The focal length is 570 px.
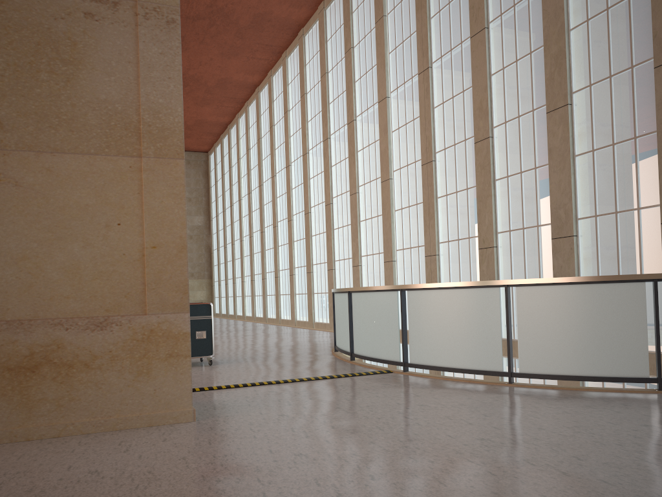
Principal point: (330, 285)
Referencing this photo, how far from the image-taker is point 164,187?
25.0ft

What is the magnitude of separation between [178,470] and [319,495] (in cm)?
159

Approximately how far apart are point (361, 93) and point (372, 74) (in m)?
1.30

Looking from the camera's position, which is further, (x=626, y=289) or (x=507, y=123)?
(x=507, y=123)

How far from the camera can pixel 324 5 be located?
1205 inches

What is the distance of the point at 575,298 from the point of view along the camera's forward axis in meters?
9.03

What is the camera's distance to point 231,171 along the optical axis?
5181 cm

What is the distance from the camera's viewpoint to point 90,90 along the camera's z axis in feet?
24.0

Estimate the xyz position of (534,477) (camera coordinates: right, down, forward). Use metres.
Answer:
(1.74, 1.64, 4.91)

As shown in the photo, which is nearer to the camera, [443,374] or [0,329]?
[0,329]

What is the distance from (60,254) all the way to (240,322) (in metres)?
30.2

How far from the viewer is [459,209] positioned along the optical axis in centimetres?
2006

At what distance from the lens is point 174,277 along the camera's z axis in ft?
25.0

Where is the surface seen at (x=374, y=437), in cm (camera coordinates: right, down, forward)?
(49, 171, 648)

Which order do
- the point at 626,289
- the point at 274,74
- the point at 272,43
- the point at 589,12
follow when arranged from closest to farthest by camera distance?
the point at 626,289, the point at 589,12, the point at 272,43, the point at 274,74

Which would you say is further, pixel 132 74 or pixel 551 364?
pixel 551 364

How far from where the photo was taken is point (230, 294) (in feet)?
178

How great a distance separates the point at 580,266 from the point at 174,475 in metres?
12.9

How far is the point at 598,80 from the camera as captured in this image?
14445 mm

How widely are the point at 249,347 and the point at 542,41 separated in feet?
41.3

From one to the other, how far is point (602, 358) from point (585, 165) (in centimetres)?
778

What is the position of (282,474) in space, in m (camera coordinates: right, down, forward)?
(-0.44, 1.73, 5.26)

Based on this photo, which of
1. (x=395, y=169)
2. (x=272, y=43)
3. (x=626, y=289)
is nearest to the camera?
(x=626, y=289)
